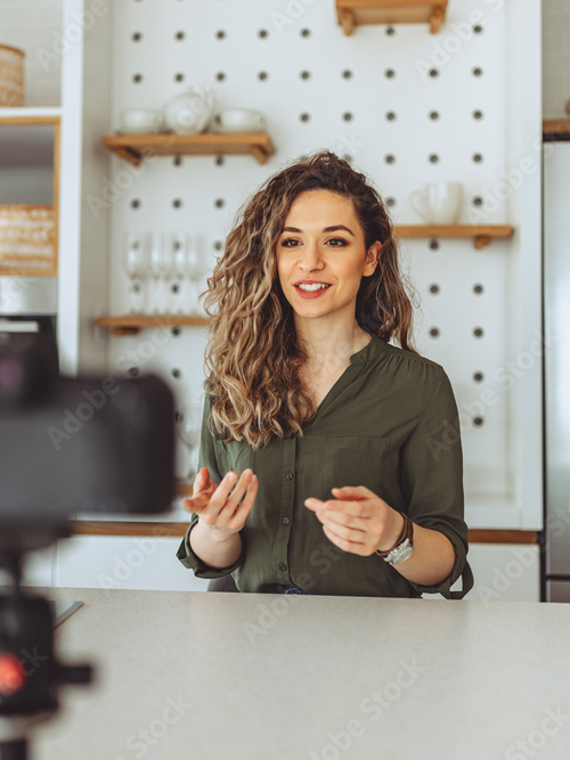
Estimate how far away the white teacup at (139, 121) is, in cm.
270.5
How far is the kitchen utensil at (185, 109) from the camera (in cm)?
268.4
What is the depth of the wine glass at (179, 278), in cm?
257.4
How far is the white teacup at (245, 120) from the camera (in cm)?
267.6
